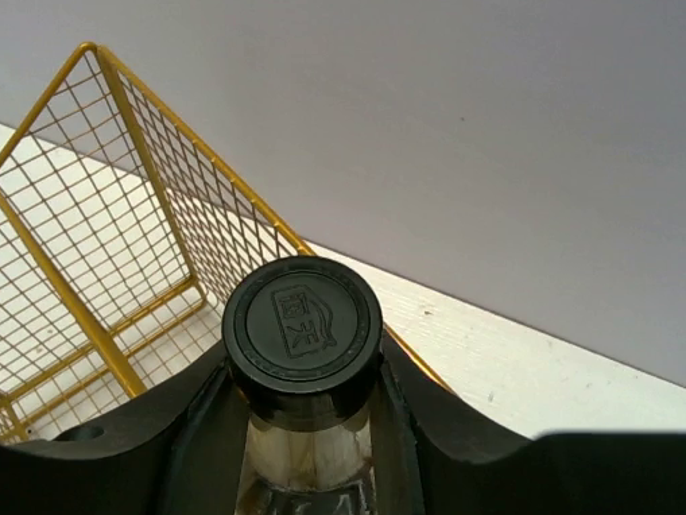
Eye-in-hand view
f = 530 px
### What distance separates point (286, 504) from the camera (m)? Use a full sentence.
In this image, the depth of point (286, 504) is roughly 0.14 metres.

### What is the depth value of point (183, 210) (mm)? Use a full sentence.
The camera is separated from point (183, 210) by 322 millimetres.

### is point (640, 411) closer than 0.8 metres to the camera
yes

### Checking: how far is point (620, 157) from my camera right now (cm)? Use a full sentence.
The range from the camera to point (620, 157) is 28 centimetres.

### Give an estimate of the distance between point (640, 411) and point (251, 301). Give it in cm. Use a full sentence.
Point (640, 411) and point (251, 301) sit about 37 centimetres from each other.

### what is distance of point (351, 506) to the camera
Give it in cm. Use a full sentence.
The distance from the camera to point (351, 506) is 14 centimetres.

